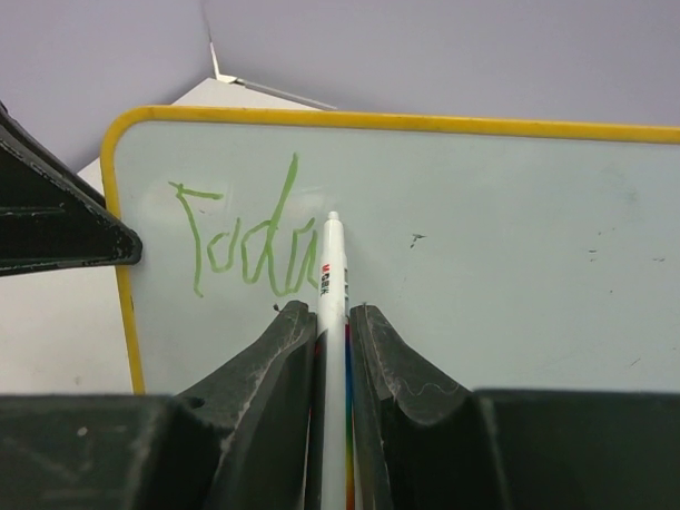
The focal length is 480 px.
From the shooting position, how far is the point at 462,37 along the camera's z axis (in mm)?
555

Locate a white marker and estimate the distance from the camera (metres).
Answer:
(331, 266), 0.160 metres

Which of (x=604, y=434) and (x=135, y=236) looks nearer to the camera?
(x=604, y=434)

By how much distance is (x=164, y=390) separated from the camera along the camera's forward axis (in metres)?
0.24

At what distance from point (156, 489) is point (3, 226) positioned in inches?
7.88

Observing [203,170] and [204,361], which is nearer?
[203,170]

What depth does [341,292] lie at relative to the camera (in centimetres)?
15.0

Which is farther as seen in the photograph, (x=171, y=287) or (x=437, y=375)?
(x=171, y=287)

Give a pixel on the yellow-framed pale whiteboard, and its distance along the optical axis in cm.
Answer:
(563, 243), 20.0 cm

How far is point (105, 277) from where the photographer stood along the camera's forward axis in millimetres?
480

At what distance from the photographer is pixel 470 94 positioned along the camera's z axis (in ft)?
1.96

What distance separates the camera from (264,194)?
0.21 m

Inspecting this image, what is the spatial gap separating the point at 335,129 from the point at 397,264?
63 millimetres

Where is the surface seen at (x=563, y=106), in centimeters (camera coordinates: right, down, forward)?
(25.6, -17.0, 54.9)

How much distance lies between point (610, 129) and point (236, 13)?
0.65 meters

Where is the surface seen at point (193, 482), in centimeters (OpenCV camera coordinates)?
(-1.2, 1.8, 3.8)

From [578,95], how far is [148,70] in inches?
21.88

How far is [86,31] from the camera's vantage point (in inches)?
22.39

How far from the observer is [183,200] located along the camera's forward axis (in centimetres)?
21.2
